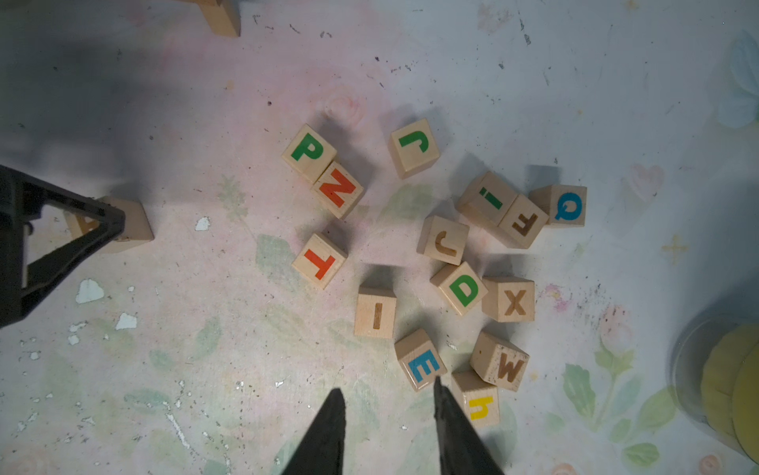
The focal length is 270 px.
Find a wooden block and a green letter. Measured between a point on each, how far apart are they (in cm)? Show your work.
Wooden block: at (417, 355), depth ≈ 20.2 cm
Green letter: at (301, 151), depth ≈ 19.2 cm
Gap in the image plane ≈ 16.4 cm
Depth gap = 20.2 − 19.2 = 1.0 cm
Distance = √(gap in the image plane² + depth gap²) = √(16.4² + 1.0²) = 16.4 cm
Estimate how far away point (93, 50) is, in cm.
20.7
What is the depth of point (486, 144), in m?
0.232
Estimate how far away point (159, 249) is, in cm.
21.4
